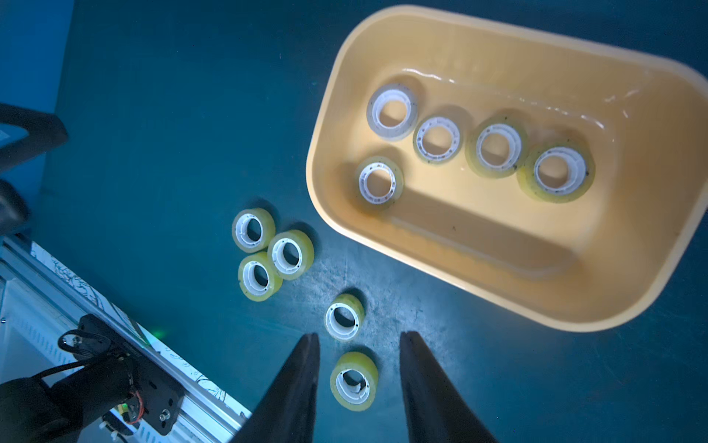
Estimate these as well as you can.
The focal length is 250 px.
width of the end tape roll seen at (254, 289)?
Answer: Around 4.7 cm.
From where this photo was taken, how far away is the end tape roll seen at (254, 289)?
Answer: Around 28.4 cm.
